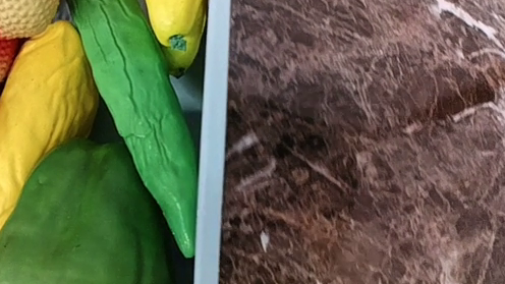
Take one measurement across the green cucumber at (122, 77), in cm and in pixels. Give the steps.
True size ~ 2.7 cm
Opposite edges: (97, 87), (166, 62)
Size in the image = sqrt((166 - 97)**2 + (87 - 62)**2) = 73 px
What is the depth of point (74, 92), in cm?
12.6
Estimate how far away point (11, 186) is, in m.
0.115
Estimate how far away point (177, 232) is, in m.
0.109
